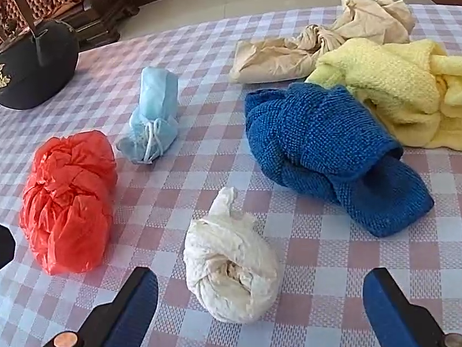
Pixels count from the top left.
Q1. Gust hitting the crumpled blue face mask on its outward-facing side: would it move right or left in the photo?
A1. right

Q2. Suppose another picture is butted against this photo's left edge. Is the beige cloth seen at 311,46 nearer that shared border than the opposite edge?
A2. no

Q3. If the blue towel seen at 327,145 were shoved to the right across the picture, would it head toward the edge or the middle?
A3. the edge

